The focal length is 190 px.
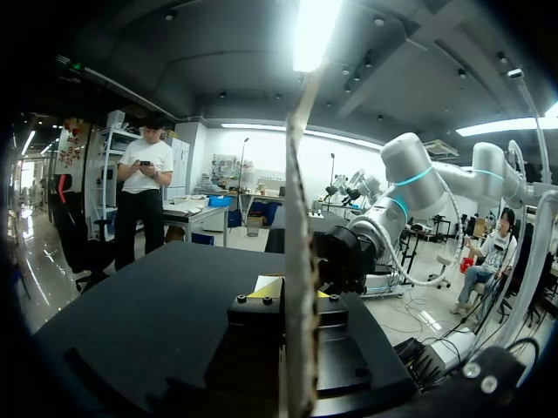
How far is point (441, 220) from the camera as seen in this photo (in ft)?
12.39

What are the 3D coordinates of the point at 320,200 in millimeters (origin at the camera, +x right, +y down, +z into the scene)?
(791, -353, 4356)

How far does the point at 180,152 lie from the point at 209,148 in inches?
48.70

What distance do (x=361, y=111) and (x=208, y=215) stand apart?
4569mm

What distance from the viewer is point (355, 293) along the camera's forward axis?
0.46m

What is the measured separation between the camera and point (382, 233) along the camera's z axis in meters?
0.33

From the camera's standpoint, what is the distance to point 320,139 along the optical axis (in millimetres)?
4656

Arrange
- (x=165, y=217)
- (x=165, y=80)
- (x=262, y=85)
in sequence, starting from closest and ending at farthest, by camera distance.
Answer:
(x=165, y=217)
(x=165, y=80)
(x=262, y=85)

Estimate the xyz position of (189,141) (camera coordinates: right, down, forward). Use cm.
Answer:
(-245.0, -185.5, 385.7)

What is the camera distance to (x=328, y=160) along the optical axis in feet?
15.46

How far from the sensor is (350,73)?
2.46 metres

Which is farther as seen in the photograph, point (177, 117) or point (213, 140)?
point (213, 140)

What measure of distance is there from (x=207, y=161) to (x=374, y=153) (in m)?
4.81

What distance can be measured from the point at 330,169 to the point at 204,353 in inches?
193.70

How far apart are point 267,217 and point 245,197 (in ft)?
2.48

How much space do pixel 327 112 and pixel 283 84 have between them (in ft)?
4.67

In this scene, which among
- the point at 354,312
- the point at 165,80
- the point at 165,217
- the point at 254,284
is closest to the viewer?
the point at 354,312

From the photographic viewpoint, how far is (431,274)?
6.373ft

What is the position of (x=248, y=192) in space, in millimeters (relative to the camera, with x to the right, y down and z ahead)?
(-922, -528, 4206)

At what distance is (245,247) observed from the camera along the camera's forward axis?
285.3cm

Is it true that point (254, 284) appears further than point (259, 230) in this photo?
No

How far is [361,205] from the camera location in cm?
409.3
